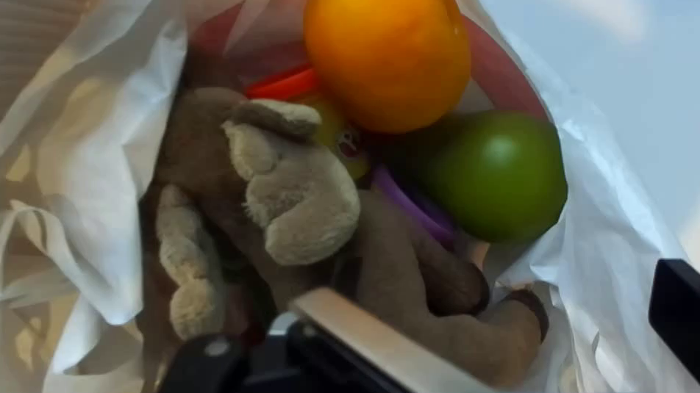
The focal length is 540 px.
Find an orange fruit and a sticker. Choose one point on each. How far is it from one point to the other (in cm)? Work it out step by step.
Orange fruit: pixel (388, 36), depth ≈ 19.5 cm
Sticker: pixel (339, 136), depth ≈ 24.0 cm
Gap in the image plane ≈ 3.9 cm
Depth gap = 24.0 - 19.5 = 4.5 cm
Straight-line distance = sqrt(gap in the image plane^2 + depth gap^2) = sqrt(3.9^2 + 4.5^2) = 6.0 cm
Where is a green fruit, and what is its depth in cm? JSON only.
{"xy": [501, 181], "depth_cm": 23.4}
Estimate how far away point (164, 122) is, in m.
0.191
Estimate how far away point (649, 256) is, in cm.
19.2
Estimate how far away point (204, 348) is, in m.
0.101
